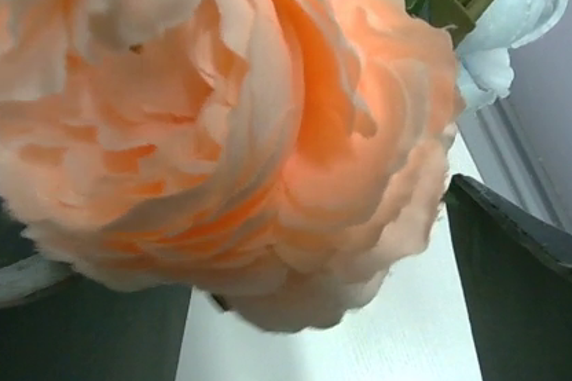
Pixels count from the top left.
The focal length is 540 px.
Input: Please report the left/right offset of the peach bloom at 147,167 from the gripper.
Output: Left 2.1 centimetres
